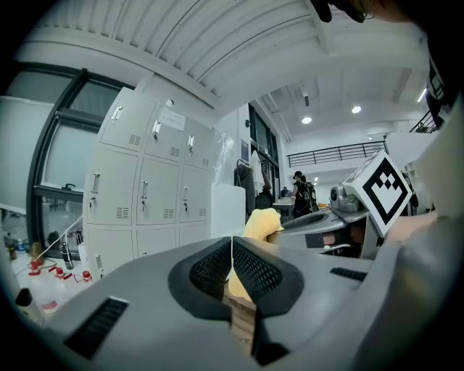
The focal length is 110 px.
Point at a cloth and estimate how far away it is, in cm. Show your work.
Location: (255, 164)
Edge pixels: (254, 151), (260, 192)
Span in pixels = sqrt((260 - 254)^2 + (192 - 151)^2) = 41 px
Actual span: about 70.6 cm
Distance from the camera = focal length * actual span / span in pixels = 110 * 70.6 / 41 = 189.4 cm
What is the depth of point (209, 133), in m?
1.059
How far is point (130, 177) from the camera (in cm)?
52.6
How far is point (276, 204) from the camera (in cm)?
242.0
